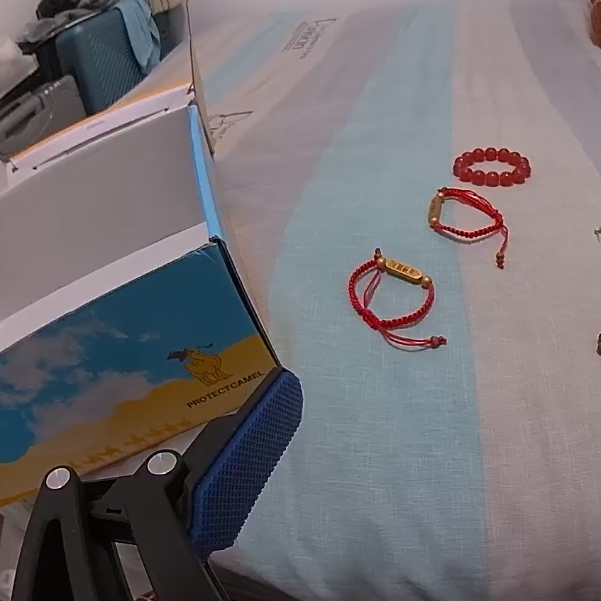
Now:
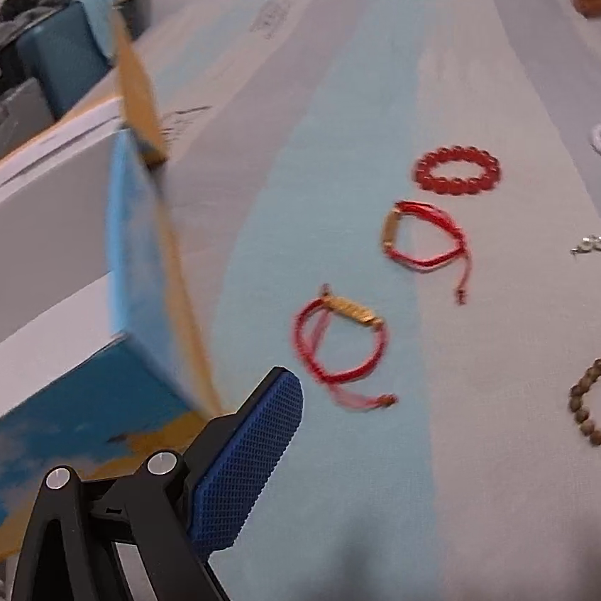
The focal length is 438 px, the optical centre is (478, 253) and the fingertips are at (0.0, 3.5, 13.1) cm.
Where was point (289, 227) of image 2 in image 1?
[340, 207]
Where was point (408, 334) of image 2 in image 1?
[453, 291]
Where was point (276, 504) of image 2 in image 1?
[329, 434]
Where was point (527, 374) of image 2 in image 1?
[559, 324]
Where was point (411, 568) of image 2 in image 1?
[456, 494]
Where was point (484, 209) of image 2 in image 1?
[516, 198]
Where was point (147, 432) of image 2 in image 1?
[208, 353]
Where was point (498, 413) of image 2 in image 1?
[535, 355]
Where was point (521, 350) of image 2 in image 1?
[554, 306]
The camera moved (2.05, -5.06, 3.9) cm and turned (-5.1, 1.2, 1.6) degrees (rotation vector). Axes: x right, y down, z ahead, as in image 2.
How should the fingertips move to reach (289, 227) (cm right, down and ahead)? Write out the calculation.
Same point in image 1: (340, 207)
Lens distortion: large, but it mostly cancels out here
Corrected for the turn = (340, 207) rotated by (5.1, -1.2, -1.6) degrees = (326, 171)
Parallax in y = 171 − 227 = -56 px
Pixels from centre = 171 − 253 = -82 px
Depth = (focal length × move down − pixels from centre × move ahead) ÷ parallax = (438 × (-5.06) − (-82) × 3.9) ÷ (-56) = (-2216.28 − (-319.8)) ÷ (-56) = -1896.48 ÷ (-56) = 33.9 cm
Right of the camera ≈ -15.7 cm
Down from the camera ≈ -2.2 cm
Offset = (right, down, depth) − fingertips = (-15.7, -2.2, 33.9) − (0.0, 3.5, 13.1) = (-15.7, -5.7, 20.8) cm
Between the fingers? no
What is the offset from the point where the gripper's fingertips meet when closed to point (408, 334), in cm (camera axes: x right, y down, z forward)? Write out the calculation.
Same point in image 1: (453, 291)
Lens distortion: small
Corrected for the turn = (453, 291) rotated by (5.1, -1.2, -1.6) degrees = (444, 253)
Parallax in y = 253 − 334 = -81 px
Pixels from centre = 253 − 253 = 0 px
Depth = (focal length × move down − pixels from centre × move ahead) ÷ parallax = (438 × (-5.06) − 0 × 3.9) ÷ (-81) = (-2216.28 − 0) ÷ (-81) = -2216.28 ÷ (-81) = 27.4 cm
Right of the camera ≈ -4.5 cm
Down from the camera ≈ 5.2 cm
Offset = (right, down, depth) − fingertips = (-4.5, 5.2, 27.4) − (0.0, 3.5, 13.1) = (-4.5, 1.7, 14.3) cm
Between the fingers? no
